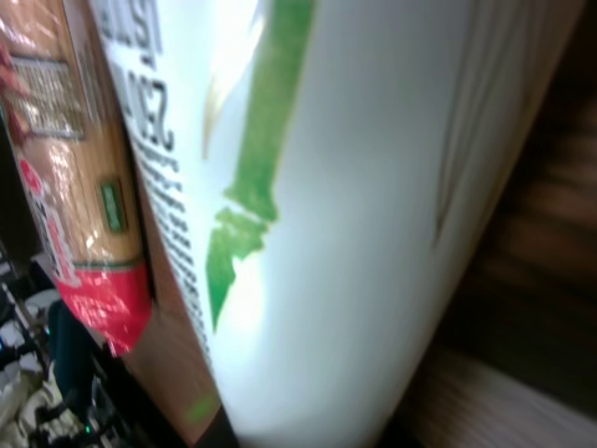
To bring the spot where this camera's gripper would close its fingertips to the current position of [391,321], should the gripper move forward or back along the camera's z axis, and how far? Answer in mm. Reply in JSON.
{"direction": "back", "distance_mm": 27}

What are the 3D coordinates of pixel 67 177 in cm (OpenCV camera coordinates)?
(-10.1, -2.0, 17.8)

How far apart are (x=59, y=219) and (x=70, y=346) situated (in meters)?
1.767

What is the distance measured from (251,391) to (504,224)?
0.054m

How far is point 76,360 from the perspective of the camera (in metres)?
1.652

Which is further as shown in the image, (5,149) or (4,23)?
(5,149)

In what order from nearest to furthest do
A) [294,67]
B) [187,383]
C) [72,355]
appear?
[294,67] → [187,383] → [72,355]

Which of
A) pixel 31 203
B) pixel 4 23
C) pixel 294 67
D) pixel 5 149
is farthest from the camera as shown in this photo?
pixel 5 149

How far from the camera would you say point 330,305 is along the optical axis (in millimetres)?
64

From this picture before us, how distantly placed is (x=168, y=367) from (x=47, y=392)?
7.132 ft

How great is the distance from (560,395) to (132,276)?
0.205 metres

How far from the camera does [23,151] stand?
175mm

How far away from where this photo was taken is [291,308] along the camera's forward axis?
64 millimetres

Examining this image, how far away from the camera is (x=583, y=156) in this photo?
5.8cm

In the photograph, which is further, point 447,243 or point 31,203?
point 31,203

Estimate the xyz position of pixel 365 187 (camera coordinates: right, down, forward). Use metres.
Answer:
(0.009, -0.005, 0.056)

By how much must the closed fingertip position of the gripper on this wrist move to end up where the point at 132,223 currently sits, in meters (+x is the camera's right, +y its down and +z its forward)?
(-0.085, -0.035, 0.108)

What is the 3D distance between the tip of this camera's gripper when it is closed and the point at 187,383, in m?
0.205

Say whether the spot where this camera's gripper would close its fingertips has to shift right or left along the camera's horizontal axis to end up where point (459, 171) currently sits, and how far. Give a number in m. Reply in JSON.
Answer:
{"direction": "right", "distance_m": 0.022}

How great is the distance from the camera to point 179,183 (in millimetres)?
63

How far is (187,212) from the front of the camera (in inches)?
2.54

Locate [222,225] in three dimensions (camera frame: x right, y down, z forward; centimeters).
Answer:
(-1.2, 0.0, 6.2)

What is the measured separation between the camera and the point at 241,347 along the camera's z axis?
0.230ft

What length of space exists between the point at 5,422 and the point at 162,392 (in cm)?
207.5

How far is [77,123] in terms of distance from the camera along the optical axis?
0.535 ft

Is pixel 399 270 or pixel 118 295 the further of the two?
pixel 118 295

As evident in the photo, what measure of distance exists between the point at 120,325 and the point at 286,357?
7.94 inches
